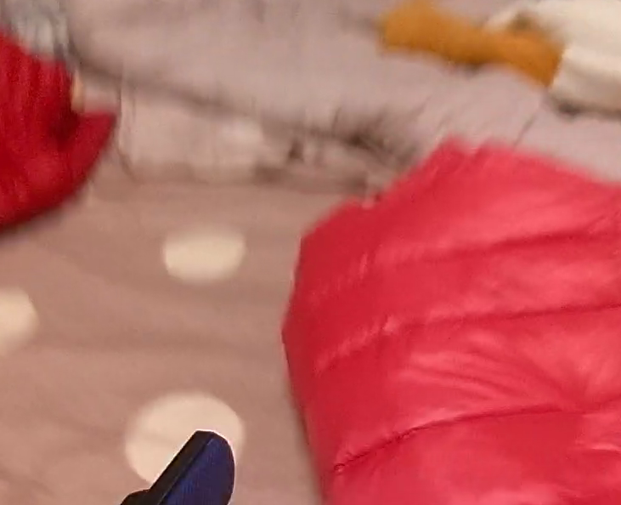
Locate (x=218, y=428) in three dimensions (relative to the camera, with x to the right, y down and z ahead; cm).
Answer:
(-5.2, 9.1, 26.8)

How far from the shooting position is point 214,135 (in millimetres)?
532

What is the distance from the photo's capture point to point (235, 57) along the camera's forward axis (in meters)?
0.605

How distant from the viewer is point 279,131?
537 millimetres

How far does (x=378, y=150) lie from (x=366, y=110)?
45mm

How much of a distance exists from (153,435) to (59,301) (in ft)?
0.451

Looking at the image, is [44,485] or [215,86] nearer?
[44,485]

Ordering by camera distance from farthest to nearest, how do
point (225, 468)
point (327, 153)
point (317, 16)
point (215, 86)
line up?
point (317, 16), point (215, 86), point (327, 153), point (225, 468)

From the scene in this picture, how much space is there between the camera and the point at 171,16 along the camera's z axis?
722mm

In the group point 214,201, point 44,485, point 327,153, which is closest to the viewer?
point 44,485

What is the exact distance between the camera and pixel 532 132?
43.3 cm

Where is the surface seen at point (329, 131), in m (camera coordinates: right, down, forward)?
(0.016, -0.121, 0.522)

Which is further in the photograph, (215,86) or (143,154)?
(215,86)

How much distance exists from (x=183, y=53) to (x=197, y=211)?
30.7 cm

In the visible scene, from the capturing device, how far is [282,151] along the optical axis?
1.667ft

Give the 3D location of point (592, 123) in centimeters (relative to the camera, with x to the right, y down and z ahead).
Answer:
(25.4, -12.5, 42.5)

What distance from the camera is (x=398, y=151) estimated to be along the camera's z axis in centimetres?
48.3

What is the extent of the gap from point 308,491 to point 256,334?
0.111 meters

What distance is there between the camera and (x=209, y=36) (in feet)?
2.174

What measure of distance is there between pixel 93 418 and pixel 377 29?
0.618 m

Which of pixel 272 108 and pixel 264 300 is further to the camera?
pixel 272 108

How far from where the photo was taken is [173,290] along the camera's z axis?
35.2 centimetres

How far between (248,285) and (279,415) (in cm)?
10.8
